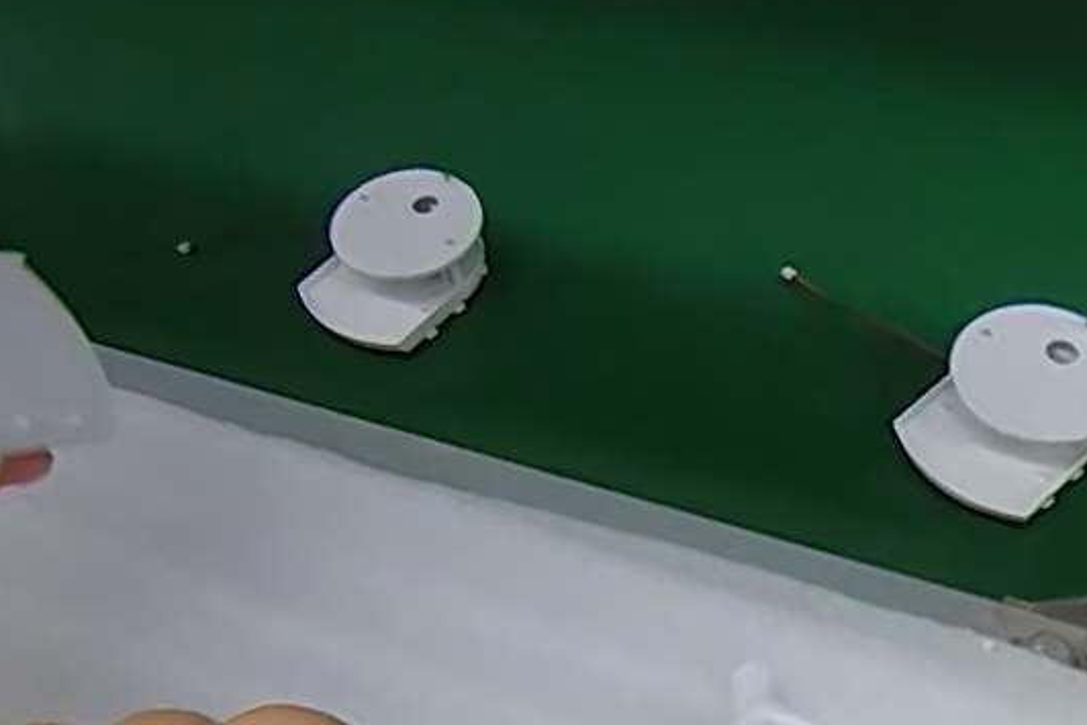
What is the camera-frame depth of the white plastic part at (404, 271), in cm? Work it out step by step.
Edges: (300, 280), (484, 280)
Actual span parallel to the image plane ≈ 7.9 cm
Span in pixels = 484 - 300 = 184 px
Focal length ≈ 1140 px
Depth = focal length × actual span / span in pixels = 1140 × 7.9 / 184 = 48.9 cm
